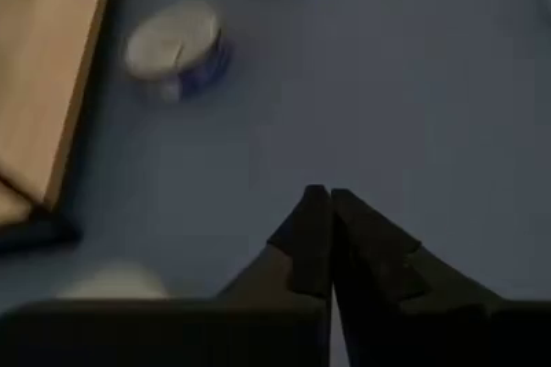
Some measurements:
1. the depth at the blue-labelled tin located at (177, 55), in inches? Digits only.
13.5
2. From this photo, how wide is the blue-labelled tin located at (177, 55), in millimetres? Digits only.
74
